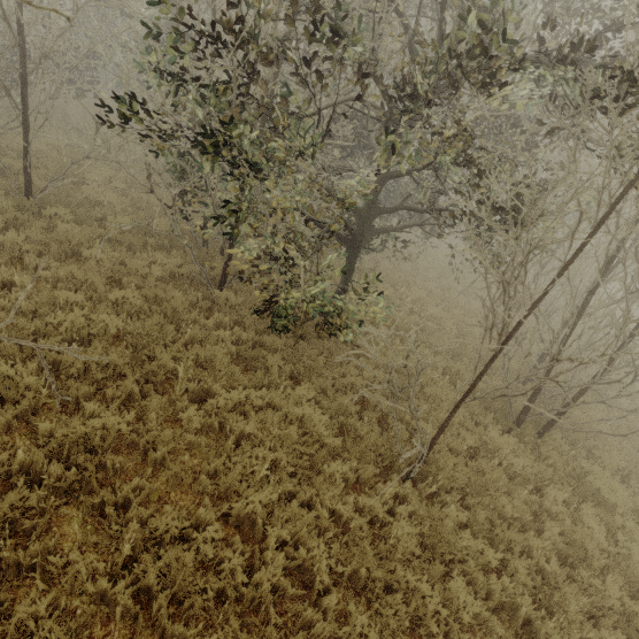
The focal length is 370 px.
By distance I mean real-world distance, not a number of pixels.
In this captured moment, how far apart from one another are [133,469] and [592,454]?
9989 mm

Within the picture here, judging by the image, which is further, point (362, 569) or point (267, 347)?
point (267, 347)

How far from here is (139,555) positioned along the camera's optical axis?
3.86 meters

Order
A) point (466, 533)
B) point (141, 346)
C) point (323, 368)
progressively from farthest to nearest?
point (323, 368) > point (141, 346) > point (466, 533)

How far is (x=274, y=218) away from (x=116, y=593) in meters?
4.65

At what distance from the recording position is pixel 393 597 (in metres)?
4.40

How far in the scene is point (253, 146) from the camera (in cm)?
548

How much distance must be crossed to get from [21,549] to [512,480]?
7356mm

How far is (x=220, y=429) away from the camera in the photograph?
5.84 metres

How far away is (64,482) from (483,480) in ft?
19.8

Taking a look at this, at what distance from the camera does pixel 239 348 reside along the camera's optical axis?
7.39 metres

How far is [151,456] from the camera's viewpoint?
4828 mm

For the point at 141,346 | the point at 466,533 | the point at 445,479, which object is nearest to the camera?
the point at 466,533

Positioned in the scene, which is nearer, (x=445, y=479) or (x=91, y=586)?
(x=91, y=586)

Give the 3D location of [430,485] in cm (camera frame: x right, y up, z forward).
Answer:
(185, -275, 611)

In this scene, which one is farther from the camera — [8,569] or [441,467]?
[441,467]

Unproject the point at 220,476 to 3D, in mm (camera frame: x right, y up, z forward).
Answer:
(-1322, -2094, 5032)

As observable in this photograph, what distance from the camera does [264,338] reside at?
769cm

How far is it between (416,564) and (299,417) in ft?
8.57

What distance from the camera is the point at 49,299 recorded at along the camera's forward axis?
21.6ft

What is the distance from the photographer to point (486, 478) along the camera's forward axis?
6.20 m

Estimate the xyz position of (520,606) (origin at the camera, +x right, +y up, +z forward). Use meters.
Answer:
(2.66, -3.79, 4.86)

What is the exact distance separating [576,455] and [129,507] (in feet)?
30.2
